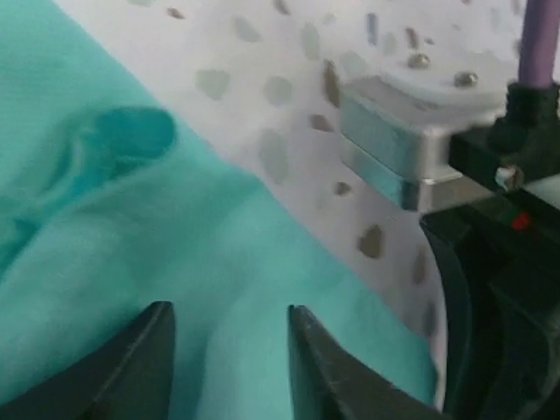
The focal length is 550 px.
- In this picture, how far from the camera is the point at (60, 223)?
- 124 millimeters
- Could you estimate how far the point at (504, 53) is from the camera?
- 356 millimeters
- distance the point at (373, 357) and the point at (504, 53)
- 245 millimeters
- Does the point at (373, 357) lie farther from the camera than the point at (18, 23)? Write 1 for yes and 0 for no.
- 1
- Who's farther from the camera here, the point at (408, 318) or the point at (184, 196)?
- The point at (408, 318)
